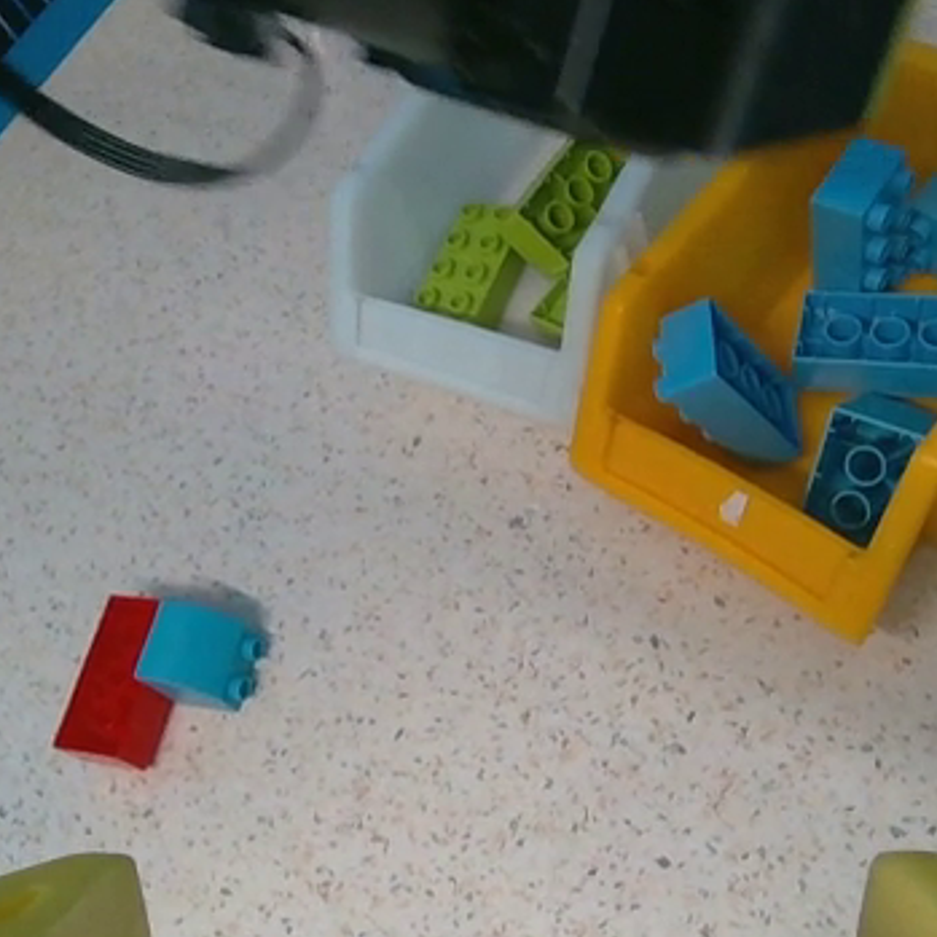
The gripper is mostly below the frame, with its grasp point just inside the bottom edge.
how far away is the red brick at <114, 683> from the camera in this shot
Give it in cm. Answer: Roughly 40 centimetres.
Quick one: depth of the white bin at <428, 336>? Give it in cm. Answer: Roughly 41 centimetres.
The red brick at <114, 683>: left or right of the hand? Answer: Left.
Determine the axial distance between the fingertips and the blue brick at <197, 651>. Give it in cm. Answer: Roughly 26 centimetres.
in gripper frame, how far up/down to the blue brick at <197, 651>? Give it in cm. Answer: 15 centimetres down.
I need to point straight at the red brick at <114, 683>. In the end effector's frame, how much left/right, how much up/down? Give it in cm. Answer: 14 centimetres to the left and 16 centimetres down.
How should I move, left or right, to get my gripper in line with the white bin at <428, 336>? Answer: Left.
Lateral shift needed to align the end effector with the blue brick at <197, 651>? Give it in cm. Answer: 11 centimetres to the left.
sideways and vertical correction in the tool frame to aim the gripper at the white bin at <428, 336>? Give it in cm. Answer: 2 centimetres to the left and 5 centimetres down.
